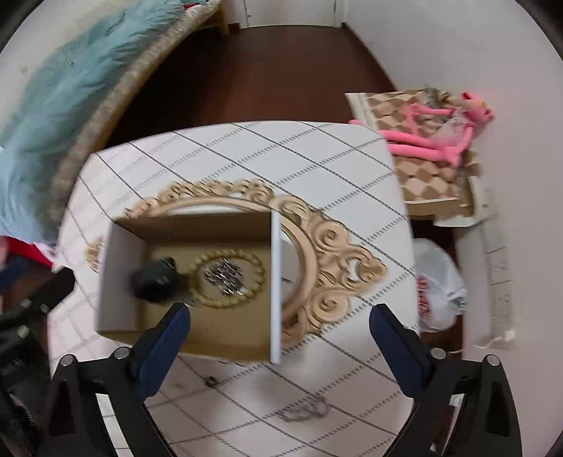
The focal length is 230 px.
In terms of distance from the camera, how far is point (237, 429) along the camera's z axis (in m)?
0.171

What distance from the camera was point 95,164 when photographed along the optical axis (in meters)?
0.321

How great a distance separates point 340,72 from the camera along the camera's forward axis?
111.1cm

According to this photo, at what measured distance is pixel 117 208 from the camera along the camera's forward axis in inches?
10.95

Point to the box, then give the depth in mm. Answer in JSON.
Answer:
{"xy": [120, 279], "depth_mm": 199}

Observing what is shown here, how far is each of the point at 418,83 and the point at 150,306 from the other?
1160mm

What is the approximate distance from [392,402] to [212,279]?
0.253 m

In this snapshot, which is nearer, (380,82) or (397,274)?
(397,274)

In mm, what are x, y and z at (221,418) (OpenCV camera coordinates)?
(-67, 209, 177)

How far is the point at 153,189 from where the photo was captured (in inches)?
11.23

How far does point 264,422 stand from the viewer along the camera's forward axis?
17.5cm

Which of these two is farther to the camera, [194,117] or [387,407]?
[194,117]

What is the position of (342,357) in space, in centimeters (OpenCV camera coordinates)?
(6.4, 13.4, 20.1)

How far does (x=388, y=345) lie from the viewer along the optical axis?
8.3 centimetres

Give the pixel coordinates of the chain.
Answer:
[305, 410]

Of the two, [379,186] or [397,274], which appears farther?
[379,186]

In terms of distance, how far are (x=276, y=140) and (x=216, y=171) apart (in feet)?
0.309

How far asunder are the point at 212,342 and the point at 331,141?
29.9 cm

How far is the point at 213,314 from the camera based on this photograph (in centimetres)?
22.0
